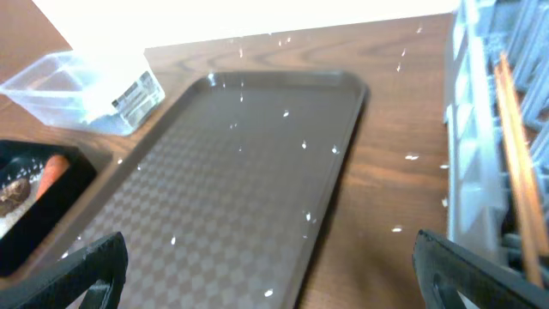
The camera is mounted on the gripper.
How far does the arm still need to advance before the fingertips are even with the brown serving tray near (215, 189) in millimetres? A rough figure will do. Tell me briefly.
Something like 208 millimetres.
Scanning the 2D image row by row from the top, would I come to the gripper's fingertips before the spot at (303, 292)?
Yes.
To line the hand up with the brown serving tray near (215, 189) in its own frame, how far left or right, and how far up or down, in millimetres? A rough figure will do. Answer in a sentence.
Shift 67 millimetres left and 103 millimetres down.
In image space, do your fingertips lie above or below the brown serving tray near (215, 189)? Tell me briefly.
In the photo, the fingertips are below the brown serving tray near (215, 189).
